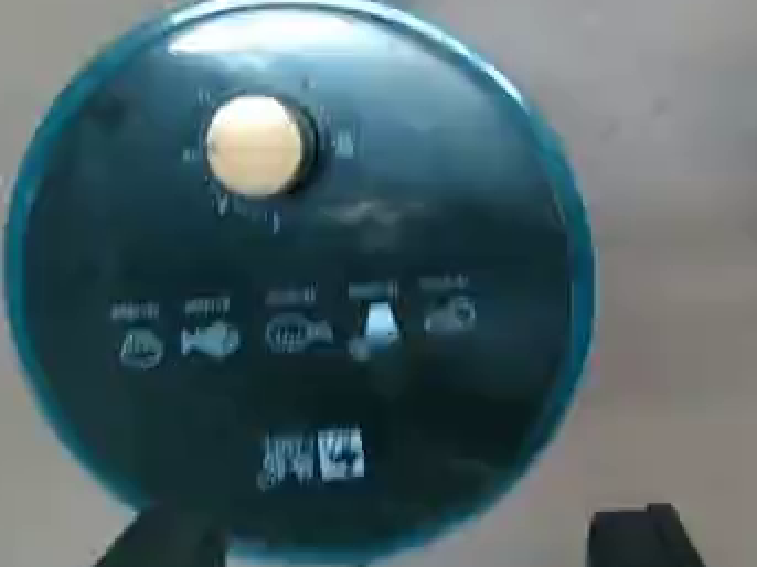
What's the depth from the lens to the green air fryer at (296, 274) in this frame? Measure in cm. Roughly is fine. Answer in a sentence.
The camera sees the green air fryer at (296, 274) at a depth of 30 centimetres.

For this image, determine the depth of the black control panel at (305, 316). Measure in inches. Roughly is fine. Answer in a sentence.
Seen from the camera, the black control panel at (305, 316) lies at a depth of 12 inches.

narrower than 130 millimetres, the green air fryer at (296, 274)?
Nope.

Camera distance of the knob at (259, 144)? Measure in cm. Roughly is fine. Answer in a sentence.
Measured from the camera, the knob at (259, 144) is 27 centimetres away.

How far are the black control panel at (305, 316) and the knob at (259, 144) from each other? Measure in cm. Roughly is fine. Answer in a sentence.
The 3D distance between the black control panel at (305, 316) and the knob at (259, 144) comes to 6 centimetres.

